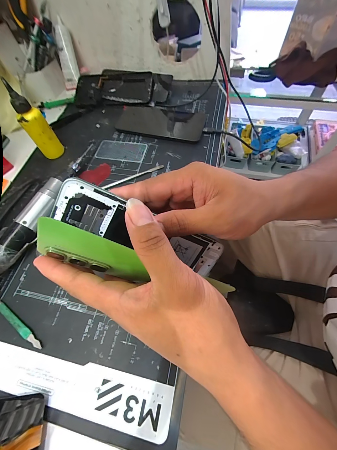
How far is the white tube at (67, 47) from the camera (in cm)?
40.8
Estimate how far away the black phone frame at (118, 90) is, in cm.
41.5
